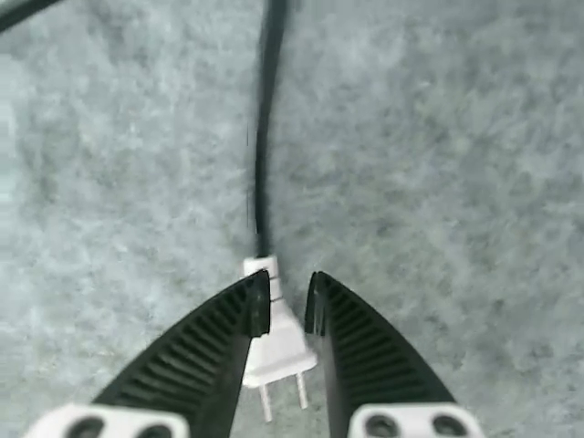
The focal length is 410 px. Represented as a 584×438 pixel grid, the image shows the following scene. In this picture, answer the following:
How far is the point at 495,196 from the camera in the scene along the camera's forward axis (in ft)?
0.415

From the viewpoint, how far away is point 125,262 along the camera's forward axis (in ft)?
0.450

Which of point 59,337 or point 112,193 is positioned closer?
point 112,193

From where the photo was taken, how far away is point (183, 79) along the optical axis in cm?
11.5

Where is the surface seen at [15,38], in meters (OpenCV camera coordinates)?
(-0.074, -0.048, 0.112)

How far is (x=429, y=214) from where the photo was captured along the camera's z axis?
129 mm

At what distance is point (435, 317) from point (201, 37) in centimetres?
11.5

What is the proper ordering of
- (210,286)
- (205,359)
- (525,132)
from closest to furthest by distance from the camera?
(205,359), (525,132), (210,286)

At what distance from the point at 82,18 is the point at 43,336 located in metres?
0.108

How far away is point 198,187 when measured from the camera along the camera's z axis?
0.416 feet

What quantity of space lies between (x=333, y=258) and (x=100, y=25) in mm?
95

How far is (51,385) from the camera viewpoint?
0.516ft

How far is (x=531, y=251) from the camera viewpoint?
0.133m

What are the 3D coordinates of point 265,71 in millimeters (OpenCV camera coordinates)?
(-6, -40, 114)

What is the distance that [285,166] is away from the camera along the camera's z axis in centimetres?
12.4

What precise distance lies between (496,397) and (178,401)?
129 millimetres
